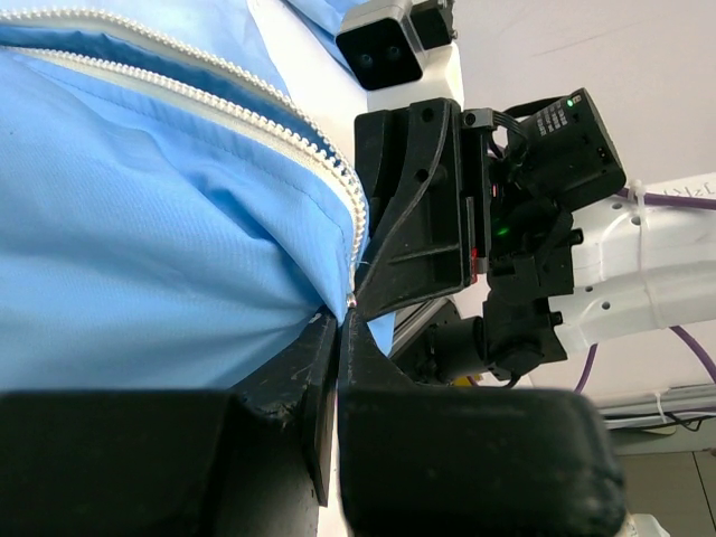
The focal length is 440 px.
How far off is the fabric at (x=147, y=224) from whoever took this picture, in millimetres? approx. 110 millimetres
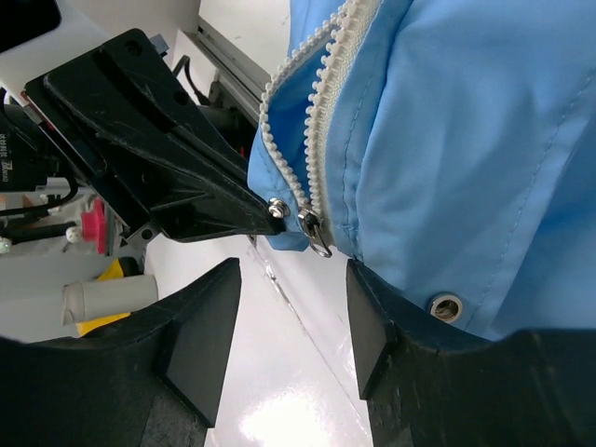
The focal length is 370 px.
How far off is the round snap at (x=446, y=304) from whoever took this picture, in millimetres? approx. 133 millimetres
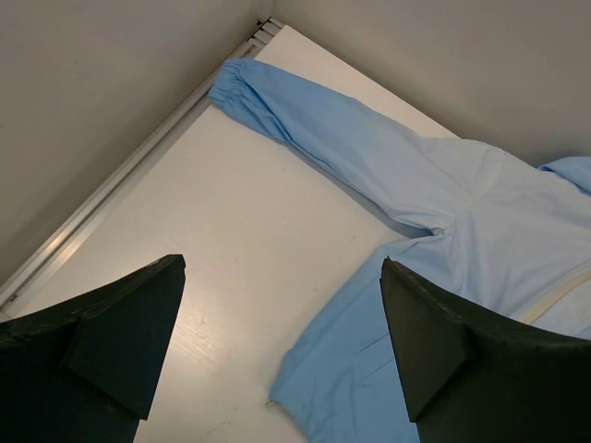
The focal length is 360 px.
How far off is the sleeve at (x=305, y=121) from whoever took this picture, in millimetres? approx. 572 millimetres
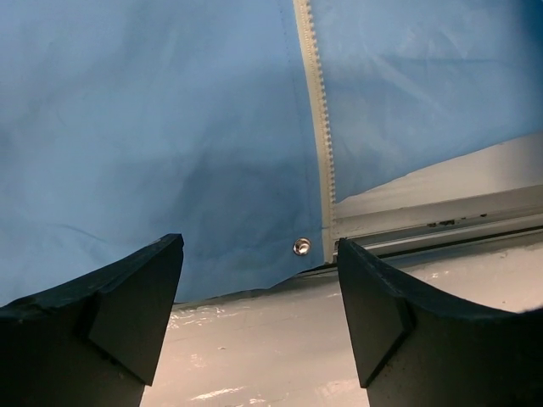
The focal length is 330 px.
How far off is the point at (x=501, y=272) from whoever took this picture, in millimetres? approx. 243 millimetres
